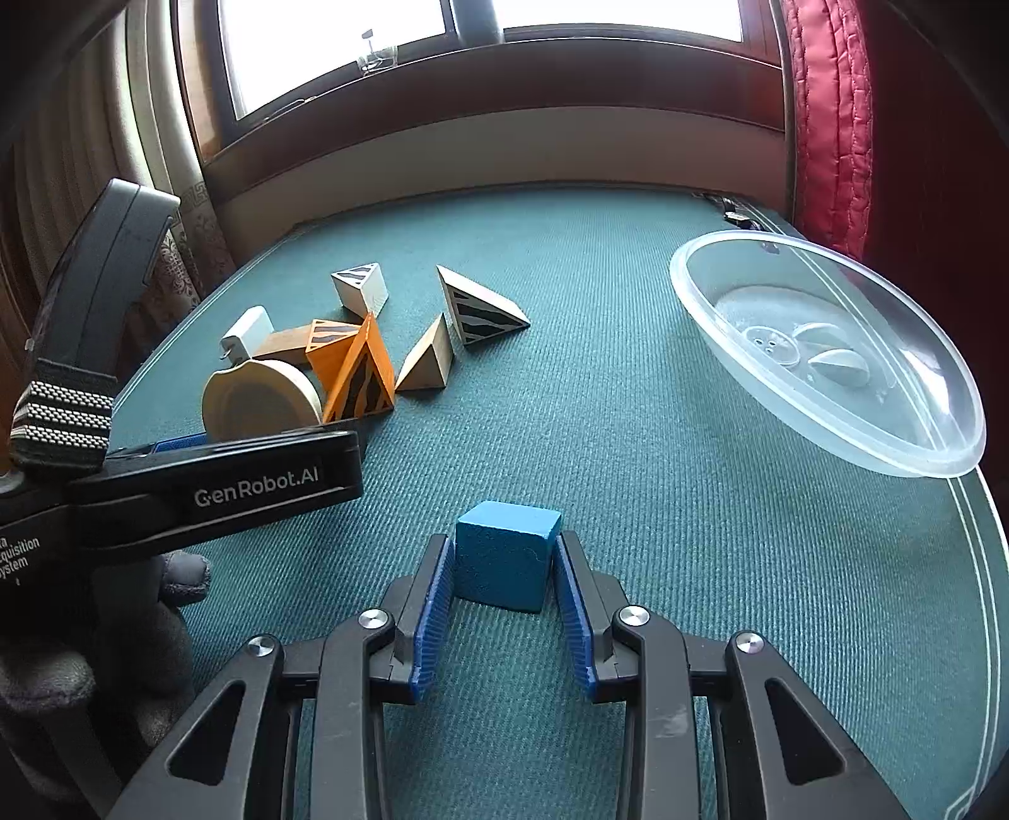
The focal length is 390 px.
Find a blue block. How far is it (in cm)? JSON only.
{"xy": [502, 542], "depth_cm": 11.7}
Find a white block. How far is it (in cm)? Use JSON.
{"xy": [250, 331], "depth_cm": 24.0}
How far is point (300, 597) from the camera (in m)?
0.128
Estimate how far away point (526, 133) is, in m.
0.428
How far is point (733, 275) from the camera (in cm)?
23.1
